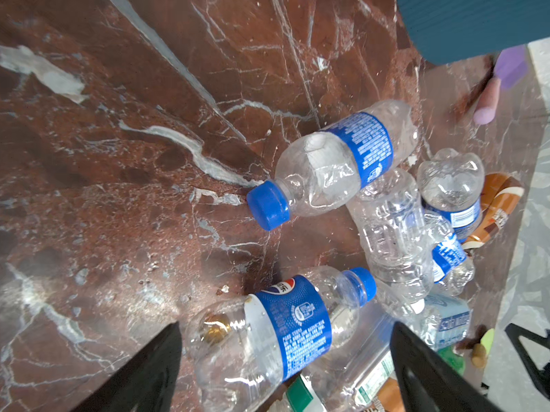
Does the distance from the fingertips to the blue-labelled bottle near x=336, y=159, in a straight line, come to at most 0.07 m?
[A] Yes [B] No

B

The spot occupied by the blue-labelled bottle near x=336, y=159 is where the blue label near x=361, y=130 needs to end up; what move in the camera's left/right, up/down and forward/back directions gets it there?
[A] right by 0.022 m / up by 0.022 m / back by 0.013 m [B] right by 0.022 m / down by 0.022 m / back by 0.013 m [C] left by 0.022 m / up by 0.022 m / back by 0.013 m [D] left by 0.022 m / down by 0.022 m / back by 0.013 m

D

